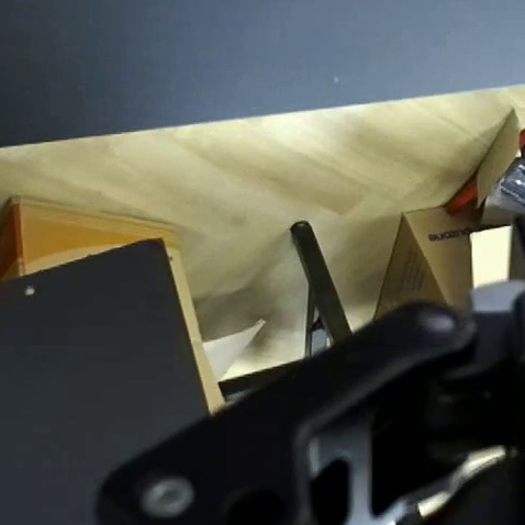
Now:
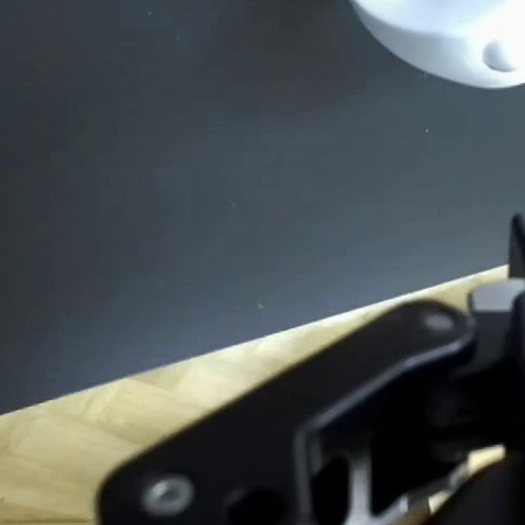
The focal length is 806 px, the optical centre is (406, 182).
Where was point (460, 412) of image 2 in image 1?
on the gripper
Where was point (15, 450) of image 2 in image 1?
[115, 152]
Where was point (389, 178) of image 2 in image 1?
out of view
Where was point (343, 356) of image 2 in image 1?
on the gripper
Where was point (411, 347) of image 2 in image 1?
on the gripper
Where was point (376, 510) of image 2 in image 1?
on the gripper
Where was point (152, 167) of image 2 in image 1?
out of view
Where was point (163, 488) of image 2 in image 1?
on the gripper
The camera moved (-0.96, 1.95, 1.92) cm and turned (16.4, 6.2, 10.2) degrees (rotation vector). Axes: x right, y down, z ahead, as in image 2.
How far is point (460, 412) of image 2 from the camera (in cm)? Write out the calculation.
In image 1: it moves with the camera, so can't triangulate
Depth ≈ 12.3 cm
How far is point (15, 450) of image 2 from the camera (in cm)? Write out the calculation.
In image 1: (115, 152)
Lens distortion: small
Without the rotation = (115, 152) rotated by (-16.4, -6.2, -10.2) degrees = (18, 457)
Parallax in y = 457 - 450 = 7 px, too small to triangulate
Depth ≈ 126.4 cm
